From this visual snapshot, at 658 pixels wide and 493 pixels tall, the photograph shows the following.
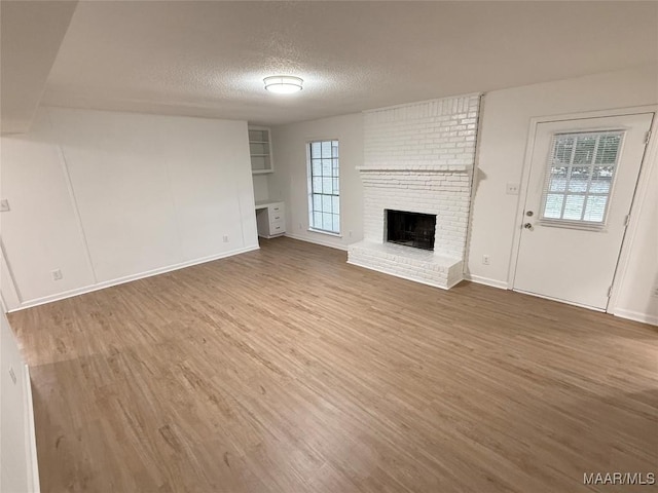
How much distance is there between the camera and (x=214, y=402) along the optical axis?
2150 millimetres

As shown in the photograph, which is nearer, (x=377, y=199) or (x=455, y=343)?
(x=455, y=343)

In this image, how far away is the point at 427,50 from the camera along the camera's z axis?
83.2 inches

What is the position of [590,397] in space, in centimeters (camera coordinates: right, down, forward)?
(182, 105, 210)

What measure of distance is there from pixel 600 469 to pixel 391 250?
127 inches

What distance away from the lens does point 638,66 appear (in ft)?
8.68

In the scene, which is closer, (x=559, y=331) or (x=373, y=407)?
(x=373, y=407)

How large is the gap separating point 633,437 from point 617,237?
202 centimetres

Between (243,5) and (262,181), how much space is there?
5684 millimetres

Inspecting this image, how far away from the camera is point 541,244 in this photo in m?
3.46

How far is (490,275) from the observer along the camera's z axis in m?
3.94

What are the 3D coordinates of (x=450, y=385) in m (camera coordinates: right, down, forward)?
(0.91, 1.04, 2.25)

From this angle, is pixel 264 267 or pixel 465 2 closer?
pixel 465 2

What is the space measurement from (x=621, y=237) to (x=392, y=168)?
2655 mm

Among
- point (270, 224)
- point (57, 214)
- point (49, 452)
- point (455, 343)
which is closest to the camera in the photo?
point (49, 452)

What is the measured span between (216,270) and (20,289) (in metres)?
2.27

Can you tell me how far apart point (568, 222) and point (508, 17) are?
2.46 m

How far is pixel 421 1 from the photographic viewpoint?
1.46 metres

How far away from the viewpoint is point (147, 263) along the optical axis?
15.1 feet

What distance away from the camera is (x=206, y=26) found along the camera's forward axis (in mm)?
1660

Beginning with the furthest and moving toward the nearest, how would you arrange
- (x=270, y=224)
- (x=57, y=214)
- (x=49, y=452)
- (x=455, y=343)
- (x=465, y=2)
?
1. (x=270, y=224)
2. (x=57, y=214)
3. (x=455, y=343)
4. (x=49, y=452)
5. (x=465, y=2)

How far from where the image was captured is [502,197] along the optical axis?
365 cm

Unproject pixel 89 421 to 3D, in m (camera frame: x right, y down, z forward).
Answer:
(-1.59, 1.17, 2.01)
